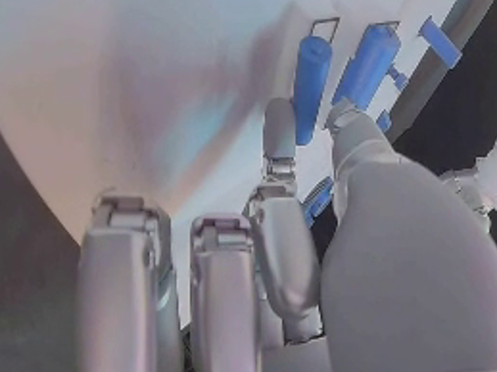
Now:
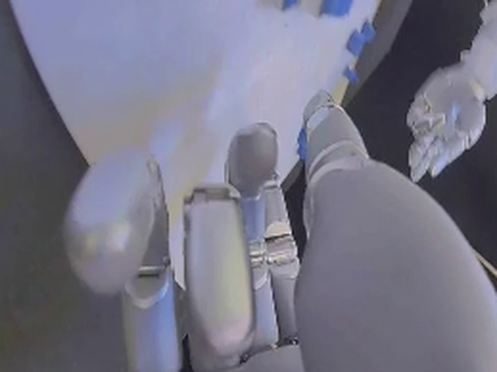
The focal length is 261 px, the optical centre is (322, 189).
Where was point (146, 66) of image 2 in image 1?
[136, 174]
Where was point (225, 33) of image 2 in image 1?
[221, 142]
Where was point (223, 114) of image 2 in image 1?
[216, 203]
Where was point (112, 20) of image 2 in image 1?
[101, 141]
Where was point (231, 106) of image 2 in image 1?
[225, 196]
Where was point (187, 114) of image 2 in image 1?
[177, 206]
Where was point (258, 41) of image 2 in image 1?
[258, 144]
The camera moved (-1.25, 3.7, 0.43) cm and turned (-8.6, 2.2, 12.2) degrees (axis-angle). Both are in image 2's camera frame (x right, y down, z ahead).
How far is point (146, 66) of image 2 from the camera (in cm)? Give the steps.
In image 1: (136, 174)
Lens distortion: too large to triangulate
Estimated depth: about 8.5 cm
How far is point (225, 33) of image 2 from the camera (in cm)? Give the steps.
In image 1: (221, 142)
Lens distortion: too large to triangulate
Estimated depth: about 11.7 cm
